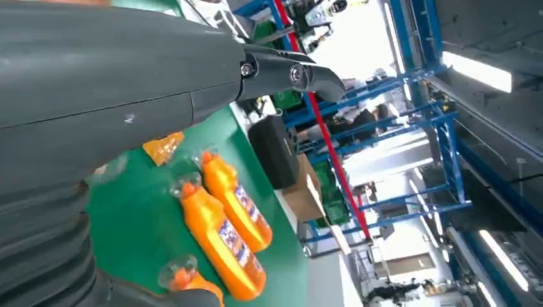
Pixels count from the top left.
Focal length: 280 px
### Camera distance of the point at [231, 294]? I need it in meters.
0.547

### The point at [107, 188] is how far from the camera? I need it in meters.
0.406

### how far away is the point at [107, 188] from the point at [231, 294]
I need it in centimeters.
31.4

